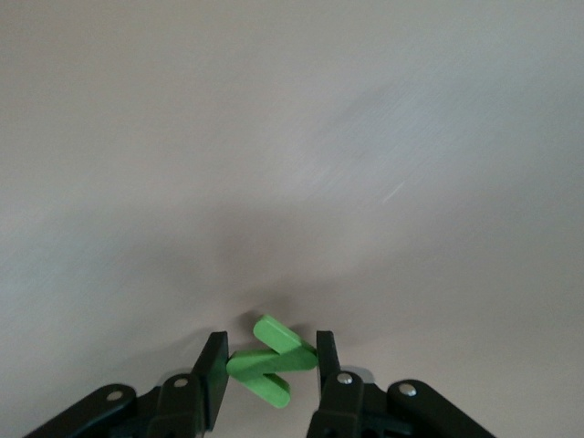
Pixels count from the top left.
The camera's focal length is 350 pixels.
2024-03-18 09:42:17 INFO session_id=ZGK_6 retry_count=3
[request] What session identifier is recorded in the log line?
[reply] The recorded session identifier is ZGK_6.
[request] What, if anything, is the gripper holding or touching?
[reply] The gripper is holding a green, zigzag-shaped piece with rounded ends between its fingertips.
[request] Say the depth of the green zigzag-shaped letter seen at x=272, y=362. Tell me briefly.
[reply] I'd say 14.9 cm.
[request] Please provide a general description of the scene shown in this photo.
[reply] Two black gripper fingers with visible metal screws reach in from the bottom edge, with a green, angular piece with rounded ends between their tips. Behind them is a plain, greyish surface with soft shadows and a faint sheen. The rest of the view is empty.
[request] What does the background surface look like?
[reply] It is a plain, smooth, greyish surface with soft shadows and a faint sheen.
